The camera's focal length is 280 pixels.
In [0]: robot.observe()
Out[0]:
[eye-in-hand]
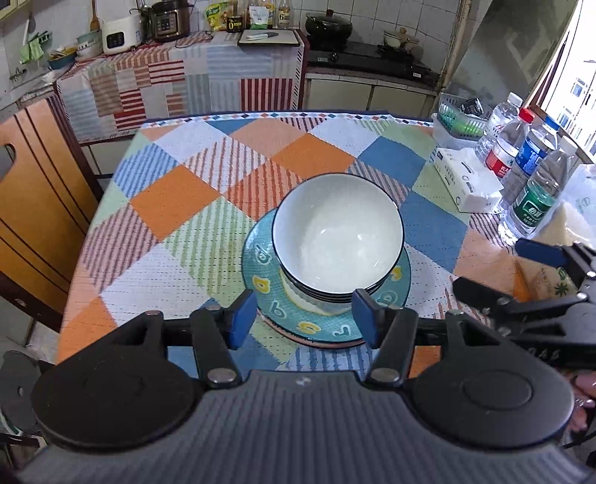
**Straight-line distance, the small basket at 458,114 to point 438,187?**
6.8 inches

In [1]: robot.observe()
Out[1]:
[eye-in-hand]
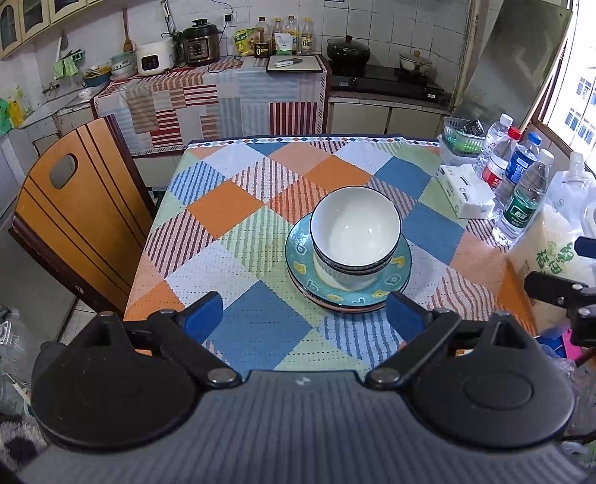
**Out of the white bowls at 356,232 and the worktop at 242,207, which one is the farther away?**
the worktop

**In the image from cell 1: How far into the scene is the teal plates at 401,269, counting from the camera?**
16.0 inches

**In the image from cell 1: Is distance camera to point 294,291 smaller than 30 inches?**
yep

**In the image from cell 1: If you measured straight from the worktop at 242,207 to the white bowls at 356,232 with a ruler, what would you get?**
10.4 inches

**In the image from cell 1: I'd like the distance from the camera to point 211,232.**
19.8 inches

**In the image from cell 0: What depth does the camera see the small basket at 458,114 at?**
19.0 inches

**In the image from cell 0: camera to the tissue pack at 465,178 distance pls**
17.0 inches

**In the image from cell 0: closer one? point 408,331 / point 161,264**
point 408,331

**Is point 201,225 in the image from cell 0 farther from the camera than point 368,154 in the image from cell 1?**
nope

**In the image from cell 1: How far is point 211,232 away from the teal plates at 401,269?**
13.4 inches

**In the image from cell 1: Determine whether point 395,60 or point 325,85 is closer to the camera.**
point 325,85

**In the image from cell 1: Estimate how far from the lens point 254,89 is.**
49.4 inches

